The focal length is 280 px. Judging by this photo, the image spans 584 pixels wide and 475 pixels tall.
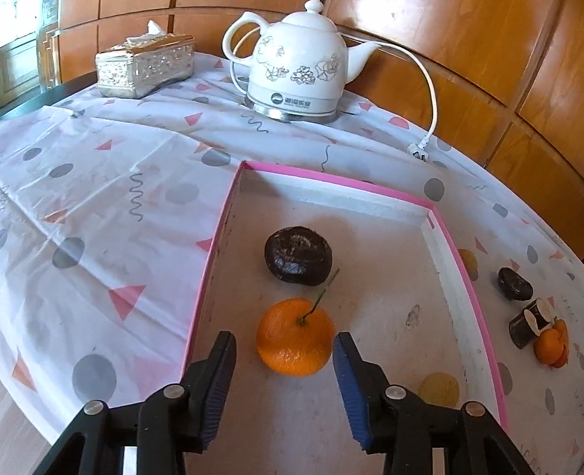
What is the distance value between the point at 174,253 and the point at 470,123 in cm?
51.6

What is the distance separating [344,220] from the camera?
0.788 feet

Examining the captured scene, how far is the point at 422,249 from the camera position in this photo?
0.782ft

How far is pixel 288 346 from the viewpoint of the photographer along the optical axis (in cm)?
12.2

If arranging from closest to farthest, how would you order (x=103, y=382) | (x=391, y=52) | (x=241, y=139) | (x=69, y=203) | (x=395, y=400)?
(x=395, y=400)
(x=103, y=382)
(x=69, y=203)
(x=241, y=139)
(x=391, y=52)

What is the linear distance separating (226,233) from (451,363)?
189 mm

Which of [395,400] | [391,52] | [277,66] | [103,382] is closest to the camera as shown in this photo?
[395,400]

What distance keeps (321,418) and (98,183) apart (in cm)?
27.1

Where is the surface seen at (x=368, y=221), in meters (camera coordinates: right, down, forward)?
(0.070, -0.015, 0.246)

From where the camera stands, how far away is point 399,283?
204 mm

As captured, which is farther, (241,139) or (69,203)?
(241,139)

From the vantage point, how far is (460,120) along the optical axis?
408mm

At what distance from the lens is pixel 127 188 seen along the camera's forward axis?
0.220 meters

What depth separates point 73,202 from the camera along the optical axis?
7.65 inches

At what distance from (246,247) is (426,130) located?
43.6cm

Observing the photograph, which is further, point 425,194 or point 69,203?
point 425,194

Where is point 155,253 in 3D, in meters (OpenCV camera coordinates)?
(-0.096, 0.009, 0.178)

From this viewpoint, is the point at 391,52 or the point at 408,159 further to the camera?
the point at 391,52

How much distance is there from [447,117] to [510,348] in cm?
40.4

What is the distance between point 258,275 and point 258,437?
0.102 m

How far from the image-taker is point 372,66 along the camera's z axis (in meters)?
0.424

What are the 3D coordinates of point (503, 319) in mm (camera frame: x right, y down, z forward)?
(218, 76, 212)

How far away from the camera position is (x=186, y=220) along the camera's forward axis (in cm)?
20.8
